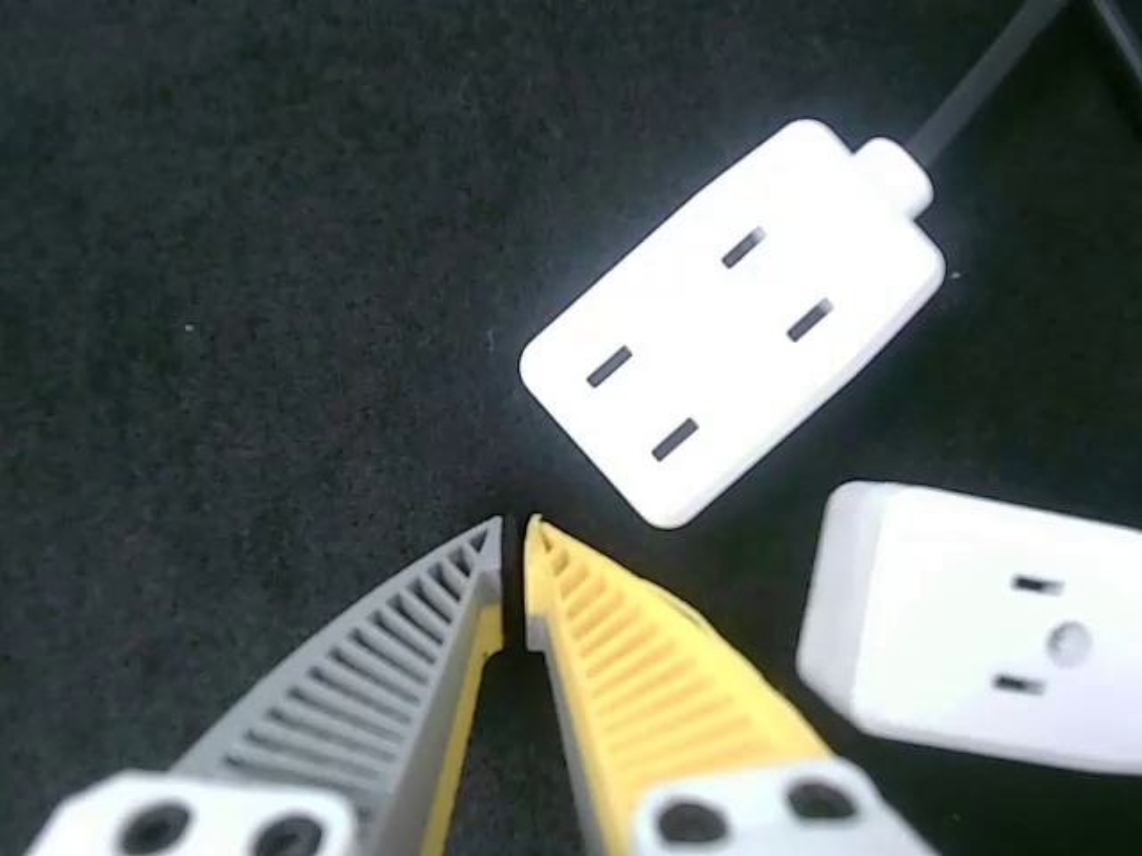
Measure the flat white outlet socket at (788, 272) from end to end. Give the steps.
Physical size ≈ 5.5 cm
Endpoints: (586, 452), (914, 161)
Apparent size = √((914 − 586)² + (452 − 161)²) = 438 px
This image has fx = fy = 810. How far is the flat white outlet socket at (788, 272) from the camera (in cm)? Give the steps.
Distance from the camera = focal length × physical size ÷ apparent size = 810 × 5.5 ÷ 438 = 10.2 cm
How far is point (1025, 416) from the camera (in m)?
0.119
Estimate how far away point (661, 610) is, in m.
0.101
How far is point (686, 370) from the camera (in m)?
0.098
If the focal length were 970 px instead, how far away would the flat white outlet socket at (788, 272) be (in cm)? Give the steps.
Distance from the camera = focal length × physical size ÷ apparent size = 970 × 5.5 ÷ 438 = 12.2 cm
